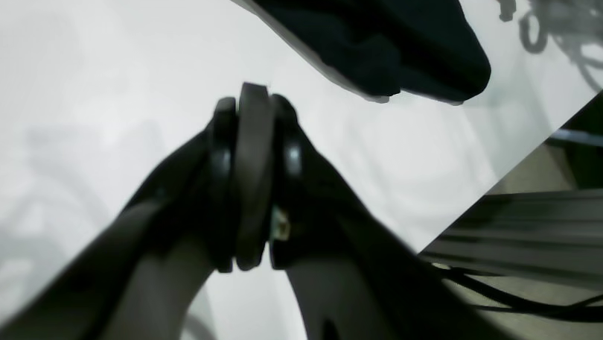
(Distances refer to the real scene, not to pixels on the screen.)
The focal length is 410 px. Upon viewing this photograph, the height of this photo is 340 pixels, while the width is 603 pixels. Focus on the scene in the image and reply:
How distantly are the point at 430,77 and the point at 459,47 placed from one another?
0.111 ft

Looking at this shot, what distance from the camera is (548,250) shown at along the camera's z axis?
0.362m

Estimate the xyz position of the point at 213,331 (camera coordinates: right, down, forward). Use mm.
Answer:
(-62, 113, 280)

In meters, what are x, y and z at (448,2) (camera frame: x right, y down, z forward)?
(0.126, -0.146, 0.368)

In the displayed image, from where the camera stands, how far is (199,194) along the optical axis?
0.281 ft

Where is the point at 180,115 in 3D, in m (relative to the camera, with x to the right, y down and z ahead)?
(-0.087, -0.039, 0.281)

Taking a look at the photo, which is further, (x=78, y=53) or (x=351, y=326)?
(x=78, y=53)

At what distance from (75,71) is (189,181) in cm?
22.6

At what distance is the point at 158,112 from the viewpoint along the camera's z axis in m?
0.275

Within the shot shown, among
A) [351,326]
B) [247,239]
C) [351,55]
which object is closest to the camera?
[351,326]

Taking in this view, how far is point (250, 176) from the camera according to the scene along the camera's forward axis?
0.093 m

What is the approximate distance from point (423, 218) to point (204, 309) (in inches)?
7.37

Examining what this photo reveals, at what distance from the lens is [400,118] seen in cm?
34.8

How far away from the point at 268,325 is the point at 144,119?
0.171m

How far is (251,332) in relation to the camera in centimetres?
28.9

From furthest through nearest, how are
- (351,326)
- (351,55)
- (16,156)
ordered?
(351,55) → (16,156) → (351,326)

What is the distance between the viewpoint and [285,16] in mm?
317

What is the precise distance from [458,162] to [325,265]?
1.022 feet

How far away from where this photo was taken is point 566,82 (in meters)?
0.419

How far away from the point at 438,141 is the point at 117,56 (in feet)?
0.871

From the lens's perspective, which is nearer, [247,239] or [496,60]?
[247,239]

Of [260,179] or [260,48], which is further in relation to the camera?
[260,48]

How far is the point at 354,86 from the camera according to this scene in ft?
1.102
